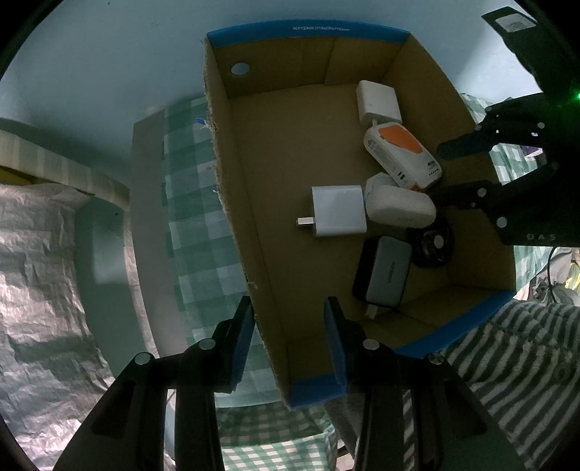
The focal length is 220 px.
Question: What is the distance between the spot at [377, 163] and the spot at [400, 286], measured point to point (inches)? Round it. Spell it out.
Answer: Six inches.

Question: Give the 3D distance separating the spot at [376, 69] and the spot at [187, 160]. Answer in inches. Round it. Spell it out.
Answer: Eleven inches.

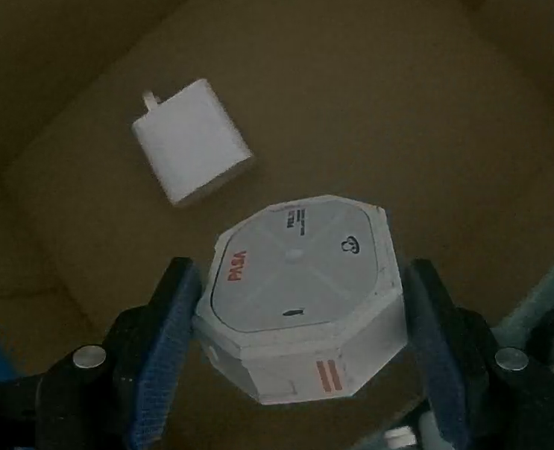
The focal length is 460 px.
Question: What is the distance between the spot at [204, 179] and the spot at [25, 14], measured point to point (inches)? Round it. Spell it out.
Answer: Five inches.

Question: Give the 3D distance separating the spot at [283, 82] and the spot at [89, 1]. Answer in inches. Round it. Spell it out.
Answer: Five inches.

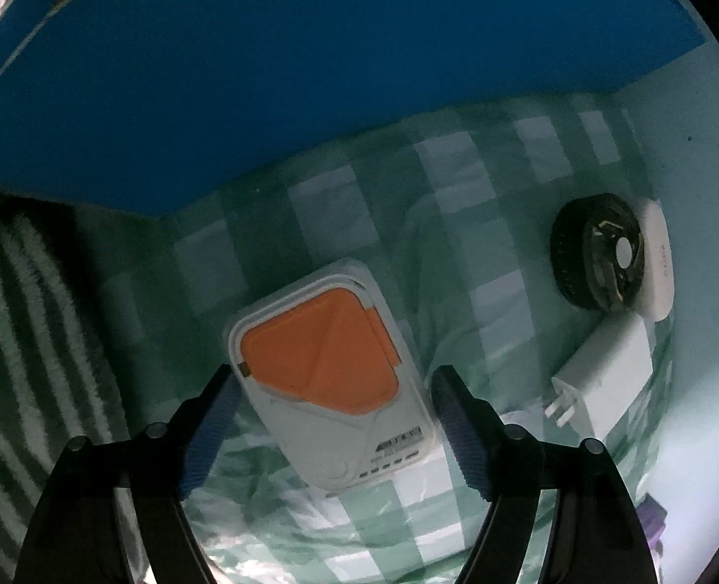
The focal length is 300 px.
Question: What is the distance between the spot at [228, 272] and the spot at [400, 458], measured point to point (inches)? Round it. Spell it out.
Answer: Four inches.

Question: Give the 3D distance separating the spot at [239, 473] and the spot at [172, 325]. Answer in inches. Round it. Spell it out.
Answer: Four inches.

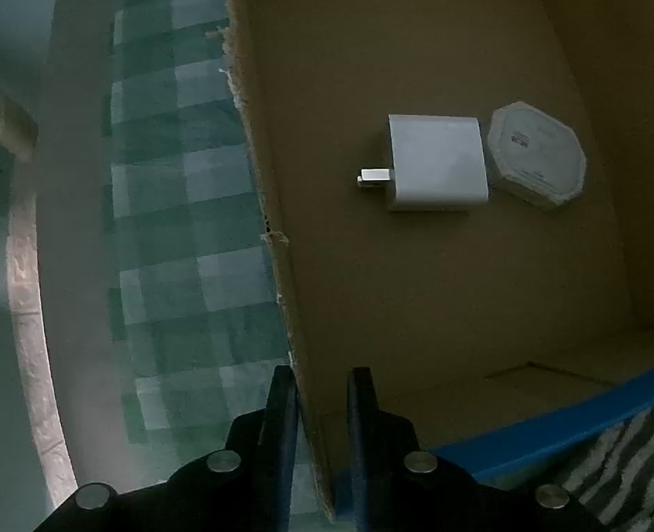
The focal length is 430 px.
Question: What is the distance between the spot at [115, 32] and the spot at [124, 481], measured point to point (inches)? Round it. Spell it out.
Answer: Eleven inches.

Question: Give the 3D distance separating the spot at [31, 445] and the spot at [330, 215]. Answer in inches. Round it. Spell it out.
Answer: Twenty-one inches.

